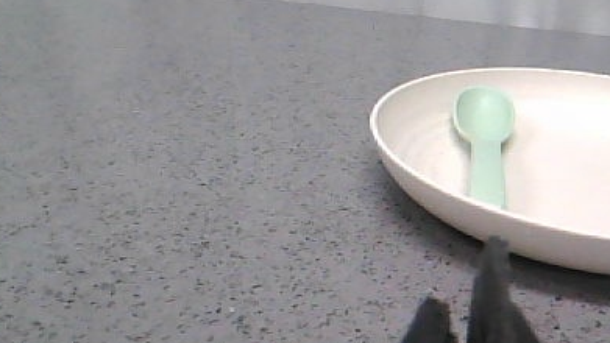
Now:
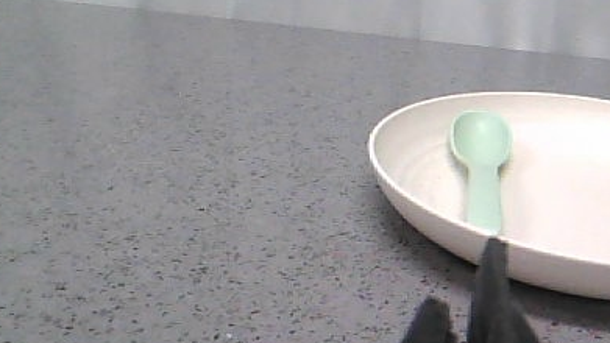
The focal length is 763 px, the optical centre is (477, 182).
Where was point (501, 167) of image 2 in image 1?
[504, 143]
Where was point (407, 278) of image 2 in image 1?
[410, 253]
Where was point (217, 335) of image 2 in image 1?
[219, 309]
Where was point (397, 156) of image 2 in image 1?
[399, 132]
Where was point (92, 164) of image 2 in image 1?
[93, 139]
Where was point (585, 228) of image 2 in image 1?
[589, 204]
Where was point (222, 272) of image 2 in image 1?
[223, 246]
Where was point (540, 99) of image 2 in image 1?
[544, 75]
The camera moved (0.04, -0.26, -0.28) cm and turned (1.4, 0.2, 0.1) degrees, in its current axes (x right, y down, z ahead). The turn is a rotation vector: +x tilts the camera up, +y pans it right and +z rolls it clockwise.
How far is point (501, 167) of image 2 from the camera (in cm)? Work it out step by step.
Same point in image 1: (504, 143)
Lens distortion: small
Corrected for the turn = (504, 143) rotated by (-1.4, -0.2, -0.1) degrees = (501, 162)
Shift in y = 162 - 167 = -5 px, too small to triangulate
Estimated depth ≈ 43.0 cm
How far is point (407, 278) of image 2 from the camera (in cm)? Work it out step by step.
Same point in image 1: (410, 253)
Lens distortion: small
Corrected for the turn = (410, 253) rotated by (-1.4, -0.2, -0.1) degrees = (407, 272)
Shift in y = 272 - 278 = -6 px, too small to triangulate
Estimated depth ≈ 31.8 cm
